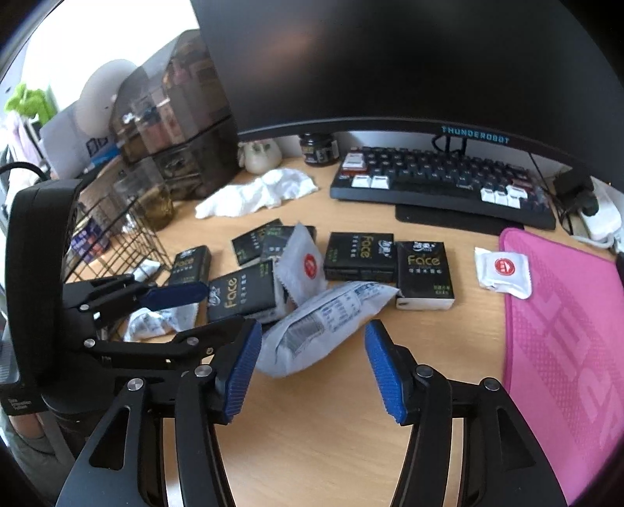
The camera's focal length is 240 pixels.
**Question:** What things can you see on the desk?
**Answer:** There is a monitor, a keyboard, several small dark boxes, some pale packets, a crumpled tissue, a wire basket and a mat.

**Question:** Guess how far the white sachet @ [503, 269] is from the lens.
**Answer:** The camera is 163 mm from the white sachet @ [503, 269].

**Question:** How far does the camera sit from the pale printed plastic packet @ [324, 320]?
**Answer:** It's about 154 mm away.

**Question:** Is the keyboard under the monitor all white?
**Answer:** No, it's mostly black with some white keys.

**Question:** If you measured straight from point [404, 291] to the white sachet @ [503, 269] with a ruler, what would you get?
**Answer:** About 101 mm, straight-line.

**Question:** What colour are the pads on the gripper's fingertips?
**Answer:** The pads on the fingertips are blue.

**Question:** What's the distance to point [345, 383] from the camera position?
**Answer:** Approximately 157 mm.

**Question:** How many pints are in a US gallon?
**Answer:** Eight pints

